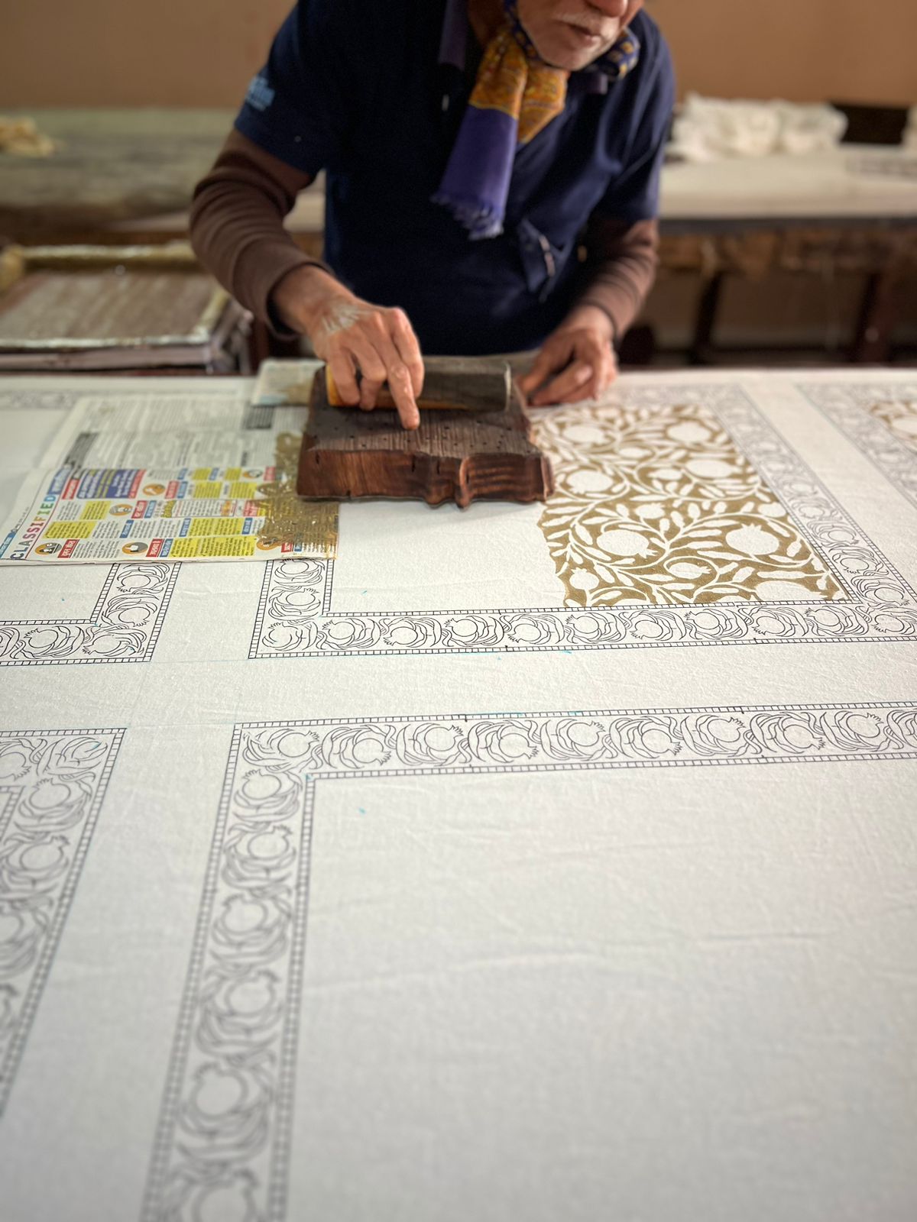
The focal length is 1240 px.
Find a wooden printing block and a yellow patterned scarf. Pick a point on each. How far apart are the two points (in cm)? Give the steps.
Wooden printing block: pixel (428, 449), depth: about 116.0 cm
Yellow patterned scarf: pixel (509, 120), depth: about 128.9 cm
Gap across the image: about 36.7 cm
Depth gap = 128.9 - 116.0 = 12.9 cm
Total distance = sqrt(gap across the image^2 + depth gap^2) = sqrt(36.7^2 + 12.9^2) = 38.9 cm
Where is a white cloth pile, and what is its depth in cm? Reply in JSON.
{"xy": [752, 128], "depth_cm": 257.1}
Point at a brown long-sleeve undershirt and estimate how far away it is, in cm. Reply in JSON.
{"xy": [272, 252], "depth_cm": 129.6}
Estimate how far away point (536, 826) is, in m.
0.887
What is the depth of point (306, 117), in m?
1.294
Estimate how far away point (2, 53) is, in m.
2.676
